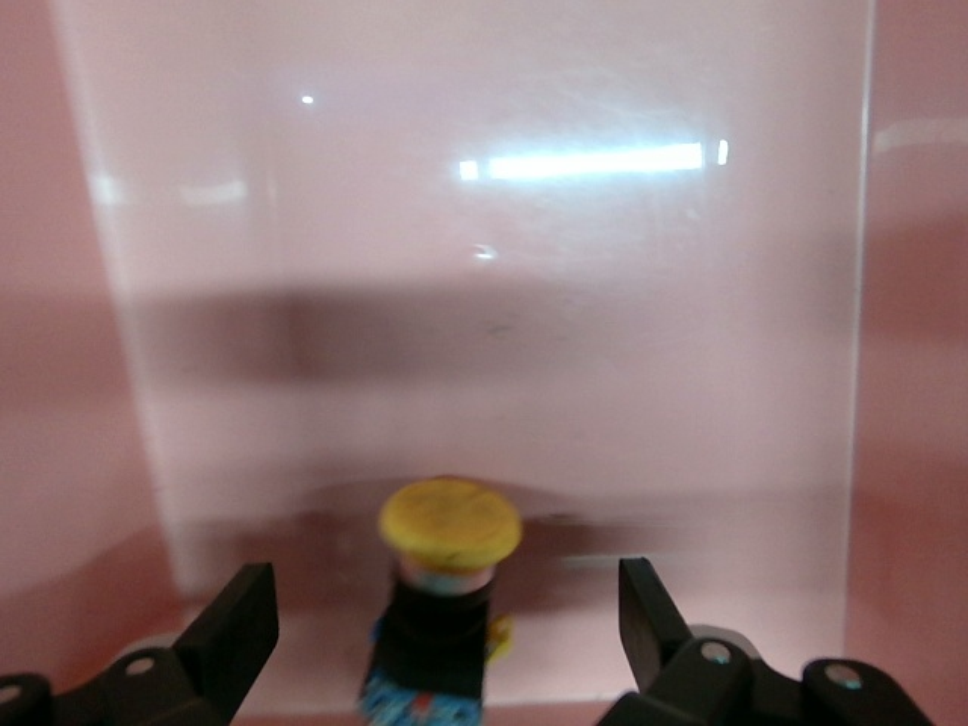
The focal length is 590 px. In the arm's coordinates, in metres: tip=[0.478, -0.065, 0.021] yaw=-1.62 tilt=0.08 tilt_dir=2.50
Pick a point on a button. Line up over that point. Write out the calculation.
Button: at (448, 590)
Going straight down, the gripper lands at: (448, 578)
Gap right in the picture ≈ 0.000 m
Gap up in the picture ≈ -0.001 m
Picture right, in the arm's axes = (cos(yaw), sin(yaw)) = (cos(-1.62), sin(-1.62)) = (-0.049, -0.999)
Picture up, in the arm's axes = (-sin(yaw), cos(yaw)) = (0.999, -0.049)
Move = gap right × picture right + gap up × picture up = 0.000 × (-0.049, -0.999) + (-0.001) × (0.999, -0.049) = (-0.001, 0.000) m
New position = tip + move = (0.478, -0.065) + (-0.001, 0.000) = (0.477, -0.065) m
Length of the move = √((-0.001)² + 0.000²) = 0.001 m
Lined up before the move (within 0.02 m)? 0.001 < 0.02, so yes
